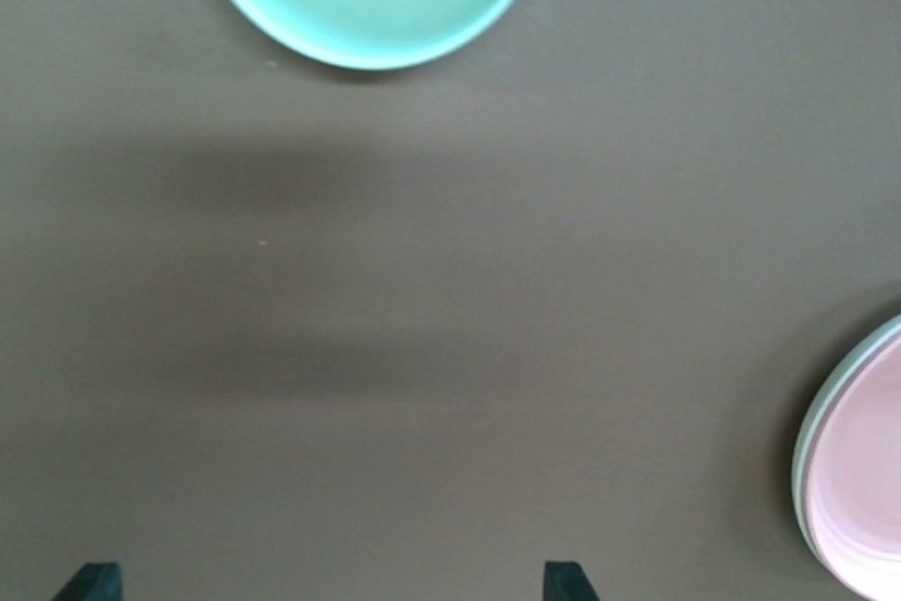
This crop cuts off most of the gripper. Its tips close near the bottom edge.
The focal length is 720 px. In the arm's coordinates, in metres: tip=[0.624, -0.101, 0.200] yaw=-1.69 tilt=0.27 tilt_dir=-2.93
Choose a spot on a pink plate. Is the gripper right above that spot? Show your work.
Pink plate: pixel (879, 448)
Where the gripper would land: (320, 295)
Offset right in the image ≈ 0.318 m
Offset up in the image ≈ -0.108 m
Image right, in the arm's axes = (cos(yaw), sin(yaw)) = (cos(-1.69), sin(-1.69)) = (-0.119, -0.993)
Image up, in the arm's axes = (-sin(yaw), cos(yaw)) = (0.993, -0.119)
Move = offset right × image right + offset up × image up = 0.318 × (-0.119, -0.993) + (-0.108) × (0.993, -0.119) = (-0.145, -0.303) m
New position = tip + move = (0.624, -0.101) + (-0.145, -0.303) = (0.479, -0.404) m
Length of the move = √((-0.145)² + (-0.303)²) = 0.336 m
Lined up (within 0.02 m)? 0.336 ≥ 0.02, so no
